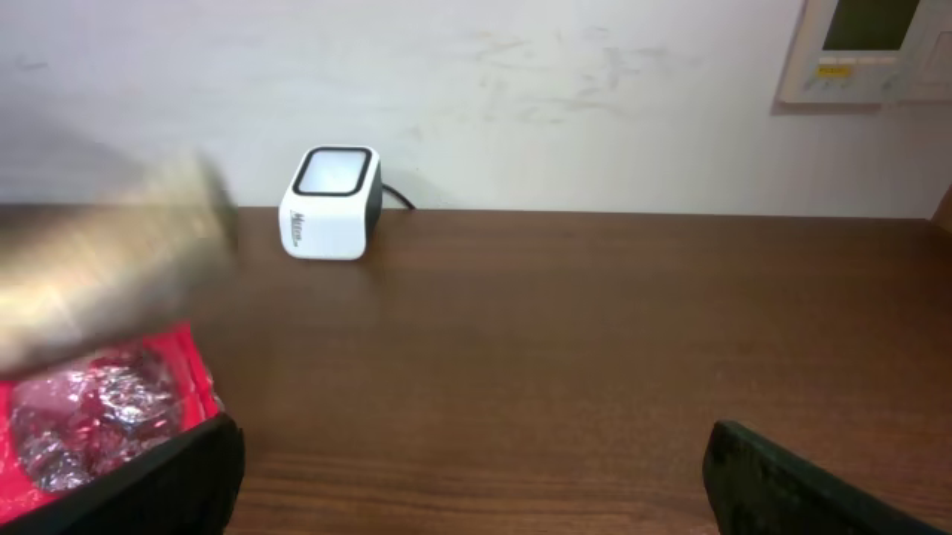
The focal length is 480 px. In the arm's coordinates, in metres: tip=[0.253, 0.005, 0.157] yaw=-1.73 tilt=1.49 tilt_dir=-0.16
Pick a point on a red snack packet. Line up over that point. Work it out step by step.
Red snack packet: at (107, 406)
Spot straight below the gripper: below the image
Offset right in the image: about -0.203 m
Offset up in the image: about 0.126 m
Image right, in the arm's axes = (cos(yaw), sin(yaw)) = (cos(-1.73), sin(-1.73)) = (-0.159, -0.987)
Image up, in the arm's axes = (-sin(yaw), cos(yaw)) = (0.987, -0.159)
Move = offset right * image right + offset up * image up = -0.203 * (-0.159, -0.987) + 0.126 * (0.987, -0.159) = (0.157, 0.180) m
Target = tip + move = (0.253, 0.005) + (0.157, 0.180) = (0.410, 0.185) m
Length of the move = sqrt(0.157^2 + 0.180^2) = 0.239 m
Lined up already (within 0.02 m)? 0.239 >= 0.02, so no
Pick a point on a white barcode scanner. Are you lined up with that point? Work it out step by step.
White barcode scanner: at (332, 202)
Spot straight below the gripper: below the image
Offset right in the image: about -0.143 m
Offset up in the image: about 0.391 m
Image right, in the arm's axes = (cos(yaw), sin(yaw)) = (cos(-1.73), sin(-1.73)) = (-0.159, -0.987)
Image up, in the arm's axes = (-sin(yaw), cos(yaw)) = (0.987, -0.159)
Move = offset right * image right + offset up * image up = -0.143 * (-0.159, -0.987) + 0.391 * (0.987, -0.159) = (0.409, 0.079) m
Target = tip + move = (0.253, 0.005) + (0.409, 0.079) = (0.662, 0.084) m
Length of the move = sqrt(0.409^2 + 0.079^2) = 0.417 m
Lined up (within 0.02 m)? 0.417 >= 0.02, so no
